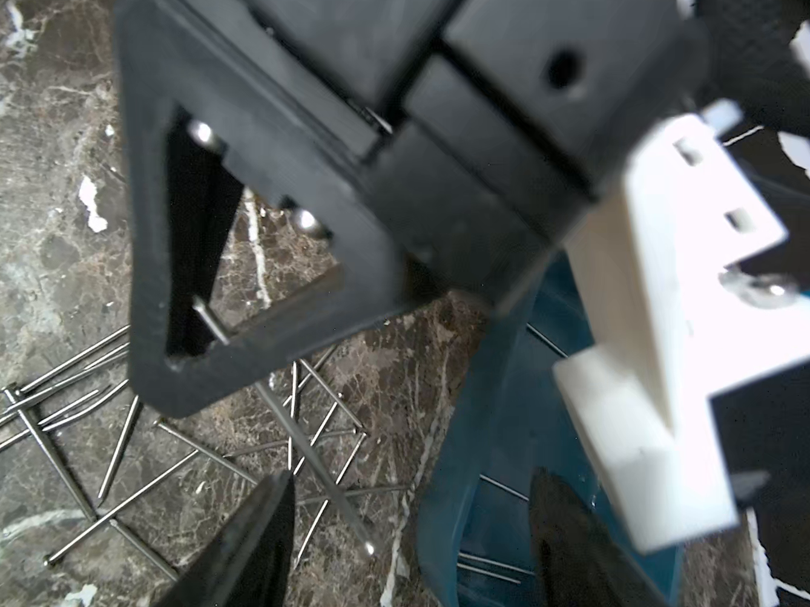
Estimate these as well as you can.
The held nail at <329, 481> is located 7 inches from the end effector's fingertips.
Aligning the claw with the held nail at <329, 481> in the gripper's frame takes 2 inches to the left and 5 inches down.
